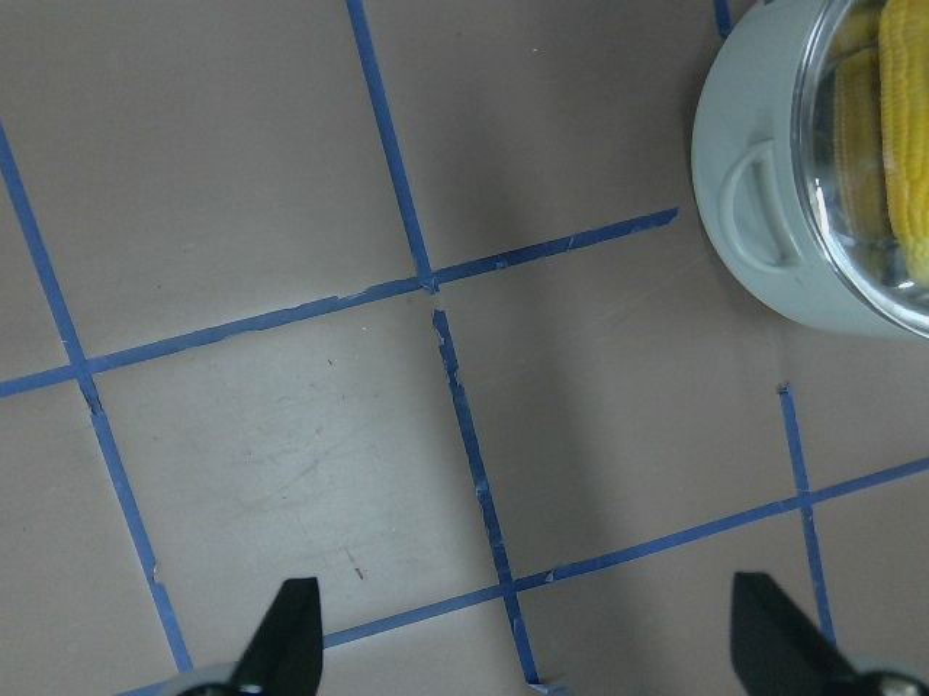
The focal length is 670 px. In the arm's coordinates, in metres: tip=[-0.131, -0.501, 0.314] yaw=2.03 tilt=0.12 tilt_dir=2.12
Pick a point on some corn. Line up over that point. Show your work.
Corn: pixel (897, 152)
Going straight down, the gripper lands at: (437, 387)
Error right in the image ≈ 0.284 m
Error up in the image ≈ 0.148 m
Image right, in the arm's axes = (cos(yaw), sin(yaw)) = (cos(2.03), sin(2.03)) = (-0.443, 0.896)
Image up, in the arm's axes = (-sin(yaw), cos(yaw)) = (-0.896, -0.443)
Move = error right × image right + error up × image up = 0.284 × (-0.443, 0.896) + 0.148 × (-0.896, -0.443) = (-0.258, 0.189) m
New position = tip + move = (-0.131, -0.501) + (-0.258, 0.189) = (-0.389, -0.312) m
Length of the move = √((-0.258)² + 0.189²) = 0.320 m
Lined up before moving (within 0.02 m)? 0.320 ≥ 0.02, so no
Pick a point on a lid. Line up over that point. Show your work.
Lid: pixel (862, 83)
Going straight down, the gripper lands at: (437, 387)
Error right in the image ≈ 0.280 m
Error up in the image ≈ 0.197 m
Image right, in the arm's axes = (cos(yaw), sin(yaw)) = (cos(2.03), sin(2.03)) = (-0.443, 0.896)
Image up, in the arm's axes = (-sin(yaw), cos(yaw)) = (-0.896, -0.443)
Move = error right × image right + error up × image up = 0.280 × (-0.443, 0.896) + 0.197 × (-0.896, -0.443) = (-0.301, 0.164) m
New position = tip + move = (-0.131, -0.501) + (-0.301, 0.164) = (-0.432, -0.337) m
Length of the move = √((-0.301)² + 0.164²) = 0.343 m
Lined up before moving (within 0.02 m)? 0.343 ≥ 0.02, so no
